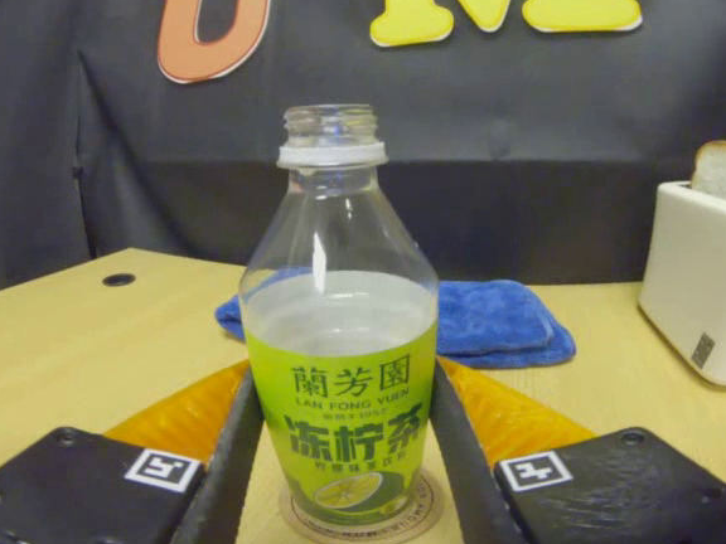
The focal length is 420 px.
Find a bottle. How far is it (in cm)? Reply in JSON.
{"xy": [340, 281], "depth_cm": 11.1}
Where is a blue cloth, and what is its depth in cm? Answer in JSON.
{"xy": [531, 344], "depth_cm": 31.0}
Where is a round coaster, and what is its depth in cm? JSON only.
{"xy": [396, 524], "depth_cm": 14.0}
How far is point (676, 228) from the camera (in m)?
0.30
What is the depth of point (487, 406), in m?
0.11
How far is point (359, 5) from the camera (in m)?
0.55
